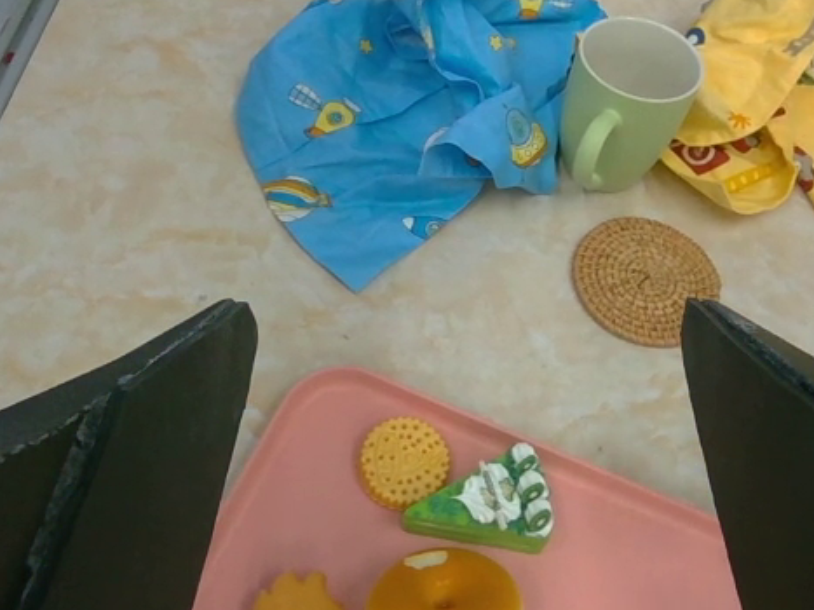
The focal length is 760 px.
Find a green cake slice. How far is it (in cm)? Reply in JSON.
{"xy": [492, 508], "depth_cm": 35.8}
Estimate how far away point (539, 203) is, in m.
0.527
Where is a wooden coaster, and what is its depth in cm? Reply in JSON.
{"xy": [640, 265], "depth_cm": 49.9}
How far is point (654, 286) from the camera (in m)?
0.489
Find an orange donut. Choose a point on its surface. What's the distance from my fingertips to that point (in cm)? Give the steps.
Where the fingertips would meet: at (465, 319), depth ≈ 14.9 cm
Orange donut: at (445, 595), depth ≈ 33.1 cm
Ahead = object depth - fingertip depth = 33.1 - 14.9 = 18.2 cm
Right of the fingertips ≈ -0.9 cm
Down from the fingertips ≈ 14.6 cm
Total distance = sqrt(ahead^2 + right^2 + down^2) = sqrt(18.2^2 + (-0.9)^2 + 14.6^2) = 23.3 cm
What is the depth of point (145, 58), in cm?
56.8
